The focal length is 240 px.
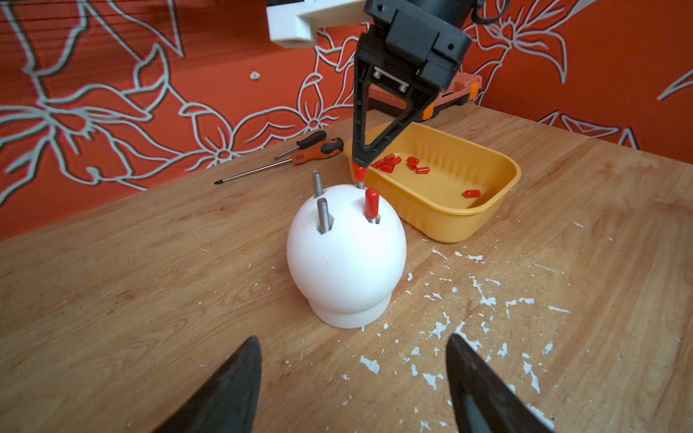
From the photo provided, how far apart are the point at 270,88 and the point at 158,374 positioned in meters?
0.512

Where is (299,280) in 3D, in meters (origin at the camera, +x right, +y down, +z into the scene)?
(-0.044, 0.058, 0.212)

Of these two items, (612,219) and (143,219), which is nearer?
(612,219)

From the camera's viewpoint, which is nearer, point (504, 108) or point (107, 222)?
point (107, 222)

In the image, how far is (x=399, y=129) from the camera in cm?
19.8

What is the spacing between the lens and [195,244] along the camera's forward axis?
35.2 cm

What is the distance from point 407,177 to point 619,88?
0.509m

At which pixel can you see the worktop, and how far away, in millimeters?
[150,280], 310 millimeters

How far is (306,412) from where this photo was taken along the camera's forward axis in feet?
0.662

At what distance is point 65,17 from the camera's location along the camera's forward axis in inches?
13.19

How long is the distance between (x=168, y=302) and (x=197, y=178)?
0.868ft

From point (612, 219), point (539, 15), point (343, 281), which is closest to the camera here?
point (343, 281)

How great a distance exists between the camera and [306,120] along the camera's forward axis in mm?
633

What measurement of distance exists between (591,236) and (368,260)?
0.324 meters

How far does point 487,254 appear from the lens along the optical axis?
0.308 m

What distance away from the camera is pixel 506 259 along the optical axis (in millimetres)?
300

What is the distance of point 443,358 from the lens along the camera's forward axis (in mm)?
225

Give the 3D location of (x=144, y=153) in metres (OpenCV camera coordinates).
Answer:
(-0.392, -0.099, 0.461)
